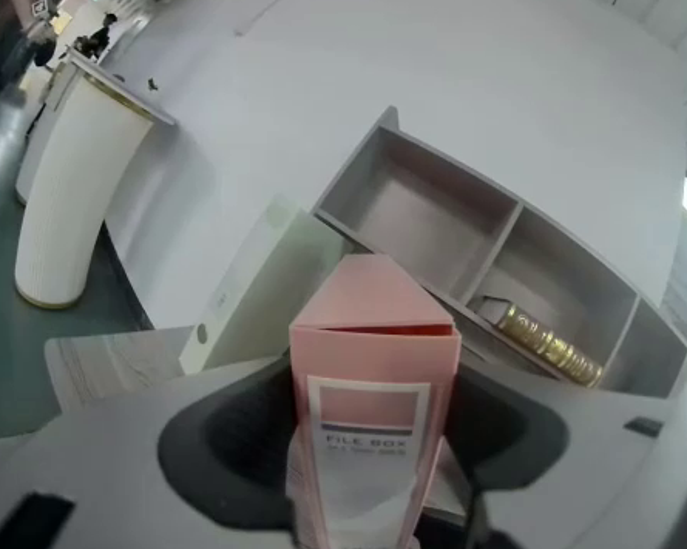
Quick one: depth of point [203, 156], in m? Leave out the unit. 0.731
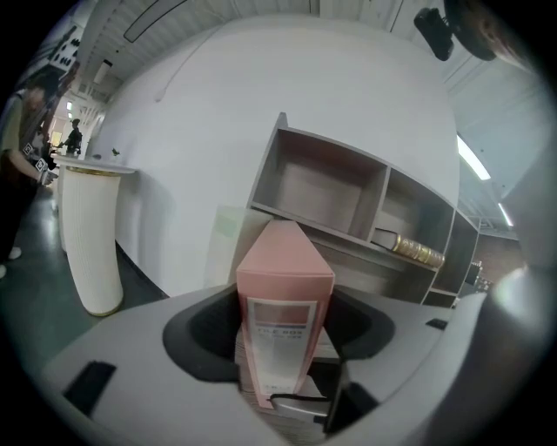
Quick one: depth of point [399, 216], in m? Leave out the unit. 0.380
